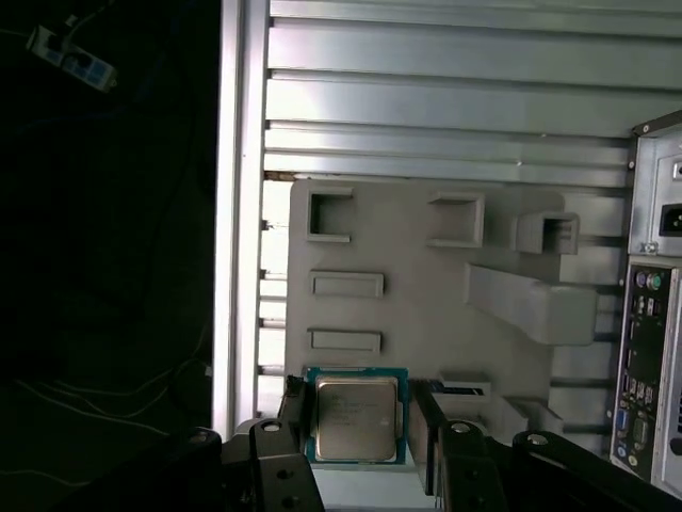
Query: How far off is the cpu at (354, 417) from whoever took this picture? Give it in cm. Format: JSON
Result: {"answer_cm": 15.4}
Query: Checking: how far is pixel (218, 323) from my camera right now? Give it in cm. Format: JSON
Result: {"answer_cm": 34.4}
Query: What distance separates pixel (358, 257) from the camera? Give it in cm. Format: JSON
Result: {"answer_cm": 33.6}
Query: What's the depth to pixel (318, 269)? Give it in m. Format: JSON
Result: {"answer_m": 0.336}
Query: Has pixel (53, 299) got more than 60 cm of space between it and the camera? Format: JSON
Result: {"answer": true}
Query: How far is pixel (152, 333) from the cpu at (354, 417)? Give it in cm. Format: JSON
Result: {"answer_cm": 118.2}
